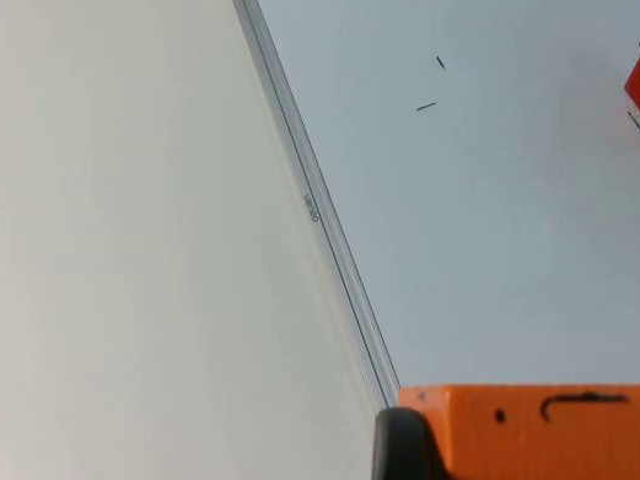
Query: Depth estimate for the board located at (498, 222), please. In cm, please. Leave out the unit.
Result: 46.6
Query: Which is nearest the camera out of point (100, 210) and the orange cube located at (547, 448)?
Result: orange cube located at (547, 448)
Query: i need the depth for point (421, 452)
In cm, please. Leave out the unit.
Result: 9.8
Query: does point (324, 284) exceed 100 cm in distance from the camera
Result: No.
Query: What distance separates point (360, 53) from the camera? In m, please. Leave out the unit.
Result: 0.546
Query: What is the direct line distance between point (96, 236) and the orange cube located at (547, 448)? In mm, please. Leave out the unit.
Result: 420
